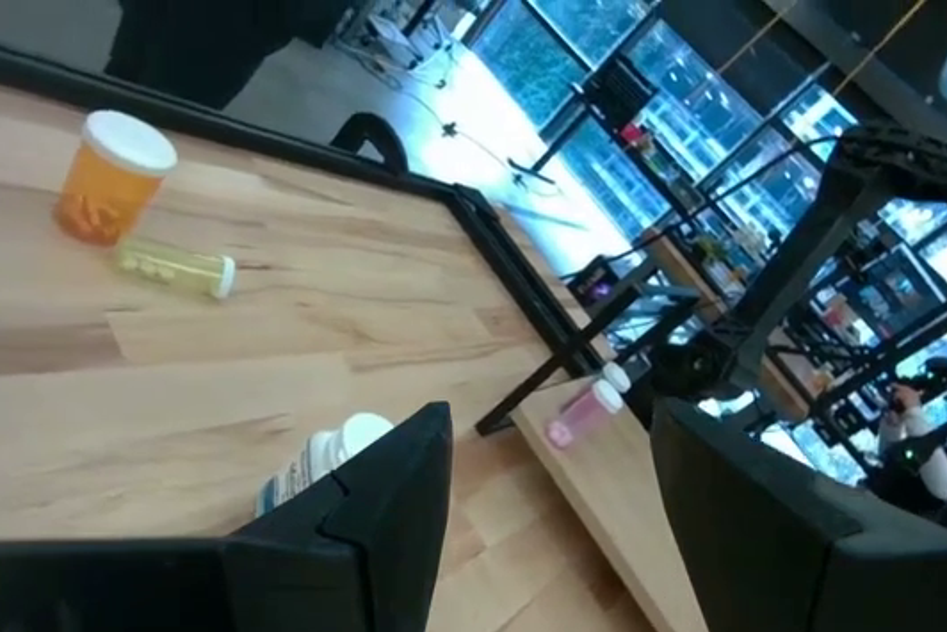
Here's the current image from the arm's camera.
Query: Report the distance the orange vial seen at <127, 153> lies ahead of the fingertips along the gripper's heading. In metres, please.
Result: 0.222 metres
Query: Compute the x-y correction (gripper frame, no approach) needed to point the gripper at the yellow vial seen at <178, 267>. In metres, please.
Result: Left: 0.208 metres; down: 0.032 metres
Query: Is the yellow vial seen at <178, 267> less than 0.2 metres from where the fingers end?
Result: No
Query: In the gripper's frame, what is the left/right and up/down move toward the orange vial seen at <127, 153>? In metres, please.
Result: Left: 0.210 metres; up: 0.038 metres
